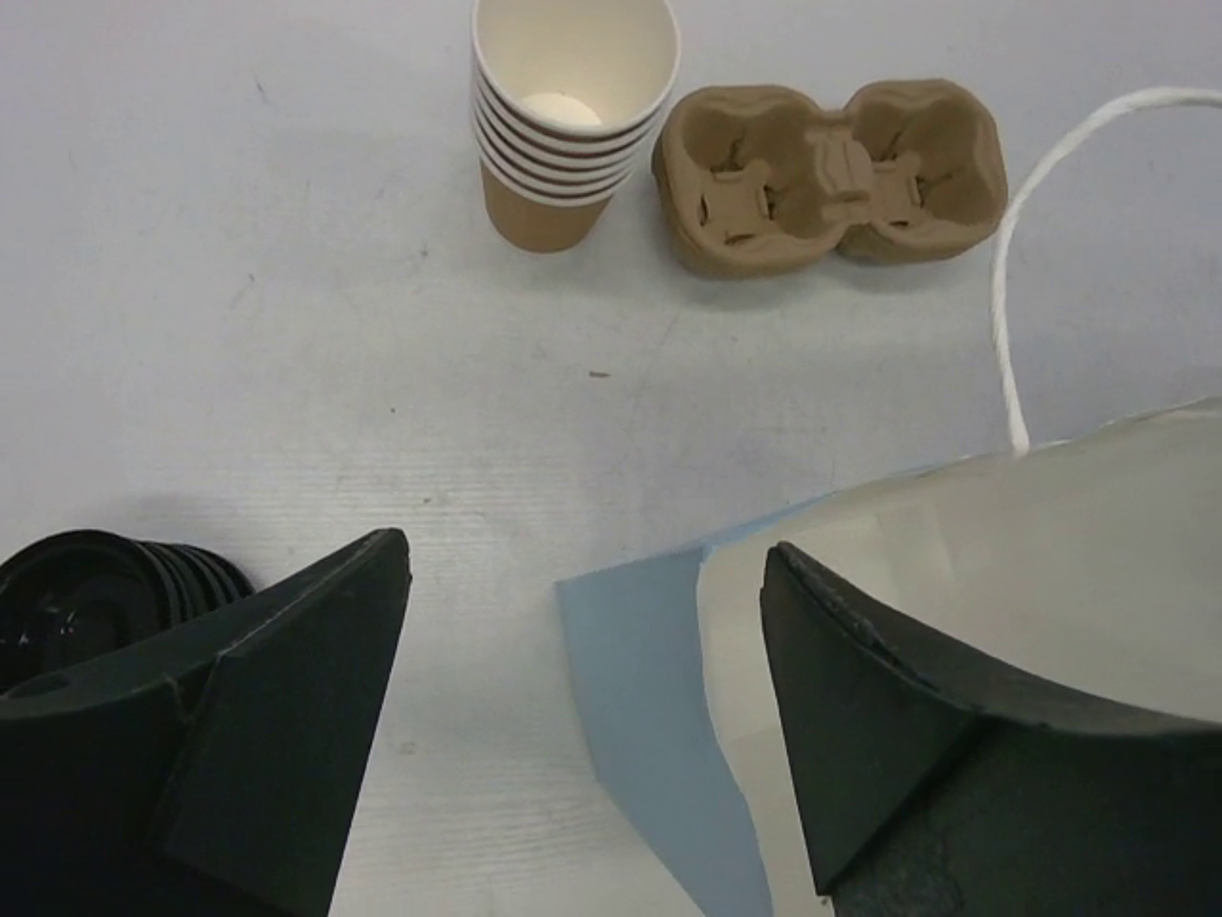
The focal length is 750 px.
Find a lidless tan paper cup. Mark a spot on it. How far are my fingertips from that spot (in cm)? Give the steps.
Where the fingertips would meet: at (581, 553), depth: about 14.9 cm
Lidless tan paper cup: at (537, 228), depth: about 40.6 cm
Ahead = object depth - fingertip depth = 40.6 - 14.9 = 25.7 cm
Right of the fingertips: about -3.3 cm
Down from the fingertips: about -14.6 cm
Total distance = sqrt(ahead^2 + right^2 + down^2) = sqrt(25.7^2 + (-3.3)^2 + (-14.6)^2) = 29.7 cm
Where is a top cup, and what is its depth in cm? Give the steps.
Pixel: (583, 67)
Edge pixels: (480, 70), (676, 70)
Span in the image = 676 - 480 = 196 px
Physical span: about 8.3 cm
Distance = focal length * physical span / span in the image = 750 * 8.3 / 196 = 31.8 cm
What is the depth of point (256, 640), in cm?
9.0
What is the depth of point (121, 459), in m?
0.39
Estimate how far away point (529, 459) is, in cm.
43.0
